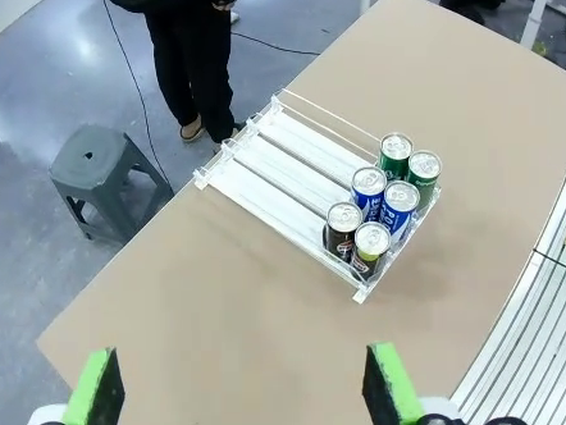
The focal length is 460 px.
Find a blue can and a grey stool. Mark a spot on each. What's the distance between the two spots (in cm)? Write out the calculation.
Blue can: at (368, 184), depth ≈ 65.6 cm
Grey stool: at (90, 169), depth ≈ 153.3 cm
Difference in the image plane ≈ 72.2 cm
Depth difference = 153.3 - 65.6 = 87.7 cm
Straight-line distance = √(difference in the image plane² + depth difference²) = √(72.2² + 87.7²) = 113.6 cm
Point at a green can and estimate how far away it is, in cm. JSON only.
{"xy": [425, 163], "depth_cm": 65.8}
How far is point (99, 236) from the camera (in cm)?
185.3
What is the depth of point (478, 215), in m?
0.754
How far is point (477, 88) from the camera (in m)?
0.890
